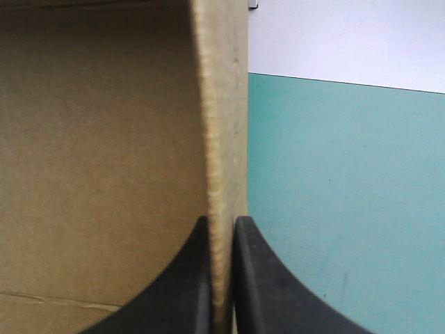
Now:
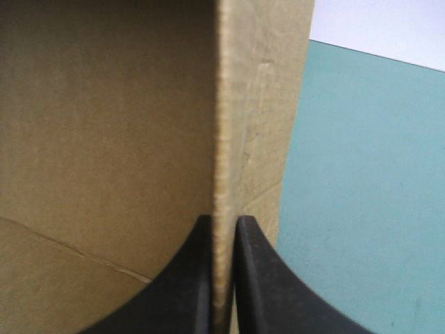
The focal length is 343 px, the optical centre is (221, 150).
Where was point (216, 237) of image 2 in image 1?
moved
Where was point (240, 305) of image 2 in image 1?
on the gripper
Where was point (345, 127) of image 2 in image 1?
[282, 140]
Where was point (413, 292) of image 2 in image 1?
[342, 266]
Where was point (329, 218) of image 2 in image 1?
[271, 215]
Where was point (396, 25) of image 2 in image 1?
[321, 52]
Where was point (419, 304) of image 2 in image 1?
[347, 276]
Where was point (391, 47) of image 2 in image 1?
[317, 70]
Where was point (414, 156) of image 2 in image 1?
[339, 155]
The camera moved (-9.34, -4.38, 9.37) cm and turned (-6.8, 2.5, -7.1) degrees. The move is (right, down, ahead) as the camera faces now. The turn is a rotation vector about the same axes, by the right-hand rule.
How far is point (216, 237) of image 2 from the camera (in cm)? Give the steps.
Same point in image 1: it moved, so can't triangulate
Depth ≈ 9.3 cm
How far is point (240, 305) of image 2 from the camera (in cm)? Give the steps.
Same point in image 1: it moves with the camera, so can't triangulate
Depth ≈ 9.2 cm
